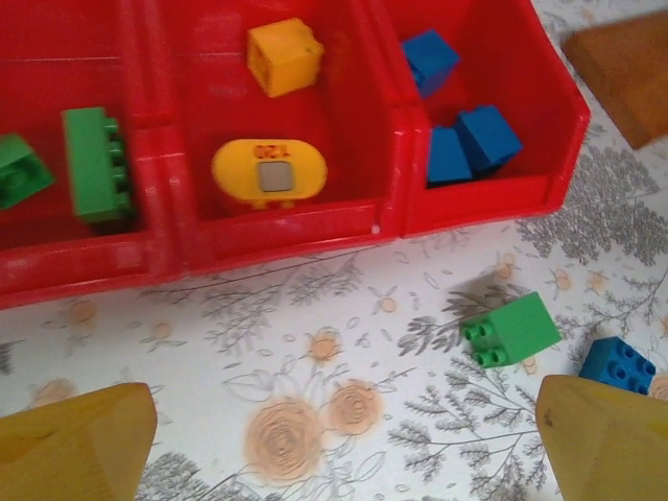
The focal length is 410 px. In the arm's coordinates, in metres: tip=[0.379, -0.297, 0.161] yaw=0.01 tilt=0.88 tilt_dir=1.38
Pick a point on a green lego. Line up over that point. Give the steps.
Green lego: pixel (518, 329)
Where the gripper would land: (282, 414)
Gap right in the picture ≈ 0.130 m
Gap up in the picture ≈ 0.045 m
Picture right, in the arm's axes = (cos(yaw), sin(yaw)) = (cos(0.01), sin(0.01)) = (1.000, 0.010)
Picture up, in the arm's axes = (-sin(yaw), cos(yaw)) = (-0.010, 1.000)
Move = gap right · picture right + gap up · picture up = 0.130 · (1.000, 0.010) + 0.045 · (-0.010, 1.000) = (0.130, 0.046) m
Goal = tip + move = (0.379, -0.297) + (0.130, 0.046) = (0.509, -0.251) m
Distance to move = √(0.130² + 0.046²) = 0.138 m
Lined up before moving (within 0.02 m)? 0.138 ≥ 0.02, so no
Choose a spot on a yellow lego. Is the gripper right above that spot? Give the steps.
Yellow lego: pixel (284, 49)
Where the gripper would land: (282, 414)
Gap right in the picture ≈ -0.013 m
Gap up in the picture ≈ 0.219 m
Picture right, in the arm's axes = (cos(yaw), sin(yaw)) = (cos(0.01), sin(0.01)) = (1.000, 0.010)
Picture up, in the arm's axes = (-sin(yaw), cos(yaw)) = (-0.010, 1.000)
Move = gap right · picture right + gap up · picture up = -0.013 · (1.000, 0.010) + 0.219 · (-0.010, 1.000) = (-0.015, 0.219) m
Goal = tip + move = (0.379, -0.297) + (-0.015, 0.219) = (0.364, -0.078) m
Distance to move = √((-0.015)² + 0.219²) = 0.220 m
Lined up (within 0.02 m)? 0.220 ≥ 0.02, so no
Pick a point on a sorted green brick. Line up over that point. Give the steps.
Sorted green brick: pixel (96, 151)
Where the gripper would land: (282, 414)
Gap right in the picture ≈ -0.108 m
Gap up in the picture ≈ 0.128 m
Picture right, in the arm's axes = (cos(yaw), sin(yaw)) = (cos(0.01), sin(0.01)) = (1.000, 0.010)
Picture up, in the arm's axes = (-sin(yaw), cos(yaw)) = (-0.010, 1.000)
Move = gap right · picture right + gap up · picture up = -0.108 · (1.000, 0.010) + 0.128 · (-0.010, 1.000) = (-0.109, 0.127) m
Goal = tip + move = (0.379, -0.297) + (-0.109, 0.127) = (0.270, -0.170) m
Distance to move = √((-0.109)² + 0.127²) = 0.167 m
Lined up before moving (within 0.02 m)? 0.167 ≥ 0.02, so no
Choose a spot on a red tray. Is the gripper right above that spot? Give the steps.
Red tray: pixel (159, 62)
Where the gripper would land: (282, 414)
Gap right in the picture ≈ -0.073 m
Gap up in the picture ≈ 0.150 m
Picture right, in the arm's axes = (cos(yaw), sin(yaw)) = (cos(0.01), sin(0.01)) = (1.000, 0.010)
Picture up, in the arm's axes = (-sin(yaw), cos(yaw)) = (-0.010, 1.000)
Move = gap right · picture right + gap up · picture up = -0.073 · (1.000, 0.010) + 0.150 · (-0.010, 1.000) = (-0.074, 0.149) m
Goal = tip + move = (0.379, -0.297) + (-0.074, 0.149) = (0.305, -0.148) m
Distance to move = √((-0.074)² + 0.149²) = 0.166 m
Lined up (within 0.02 m)? 0.166 ≥ 0.02, so no
